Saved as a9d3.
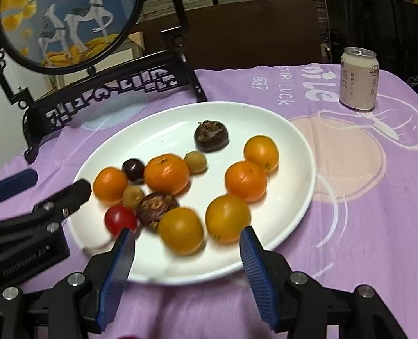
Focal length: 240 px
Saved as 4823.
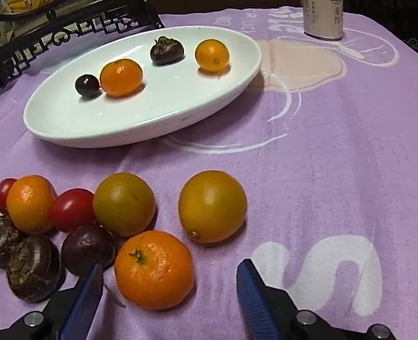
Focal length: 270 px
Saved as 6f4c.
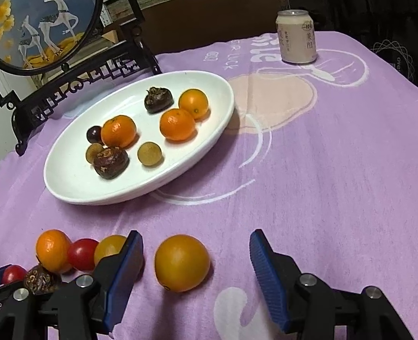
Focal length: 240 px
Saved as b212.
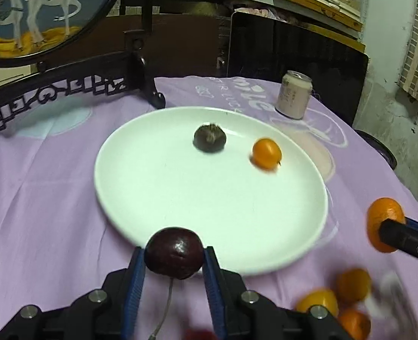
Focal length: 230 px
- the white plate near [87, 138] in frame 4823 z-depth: 0.17 metres
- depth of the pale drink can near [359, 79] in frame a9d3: 0.28 metres
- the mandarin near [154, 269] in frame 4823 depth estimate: 0.11 metres
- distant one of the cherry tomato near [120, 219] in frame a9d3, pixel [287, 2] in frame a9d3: pixel [287, 2] in frame a9d3
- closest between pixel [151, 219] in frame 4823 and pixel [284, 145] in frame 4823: pixel [151, 219] in frame 4823
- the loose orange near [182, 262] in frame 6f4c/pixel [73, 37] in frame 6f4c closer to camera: the loose orange near [182, 262] in frame 6f4c
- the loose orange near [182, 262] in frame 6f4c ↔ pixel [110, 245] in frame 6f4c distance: 0.06 metres
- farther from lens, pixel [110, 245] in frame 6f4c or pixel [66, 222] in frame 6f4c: pixel [66, 222] in frame 6f4c
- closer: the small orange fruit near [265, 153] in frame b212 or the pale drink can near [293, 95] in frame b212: the small orange fruit
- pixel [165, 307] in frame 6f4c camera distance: 0.14 metres
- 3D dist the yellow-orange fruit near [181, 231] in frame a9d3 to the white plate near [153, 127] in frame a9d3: 0.20 metres
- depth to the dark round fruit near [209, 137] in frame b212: 0.29 metres
